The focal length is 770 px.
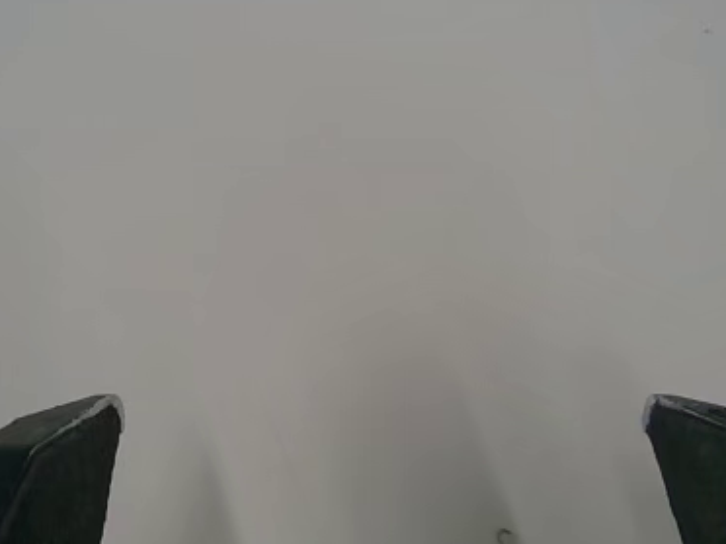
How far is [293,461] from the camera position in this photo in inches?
5.38

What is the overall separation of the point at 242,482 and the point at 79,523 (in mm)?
56

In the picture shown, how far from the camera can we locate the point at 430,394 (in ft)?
0.468

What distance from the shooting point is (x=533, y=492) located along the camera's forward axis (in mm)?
132

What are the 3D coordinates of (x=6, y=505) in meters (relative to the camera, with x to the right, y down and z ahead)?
(-0.031, 0.020, 0.063)

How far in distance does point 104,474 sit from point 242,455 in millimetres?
47

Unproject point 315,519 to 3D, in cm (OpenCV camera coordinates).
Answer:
(-0.8, 4.3, 13.1)

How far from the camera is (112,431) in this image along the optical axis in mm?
97

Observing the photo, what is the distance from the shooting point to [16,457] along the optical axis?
7.0cm

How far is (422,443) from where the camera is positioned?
0.138 m

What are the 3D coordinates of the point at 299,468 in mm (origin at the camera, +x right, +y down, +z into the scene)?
(-11, 35, 136)

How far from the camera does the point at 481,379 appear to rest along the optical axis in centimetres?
14.4

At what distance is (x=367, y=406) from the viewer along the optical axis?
5.59 inches

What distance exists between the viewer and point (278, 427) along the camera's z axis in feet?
0.460
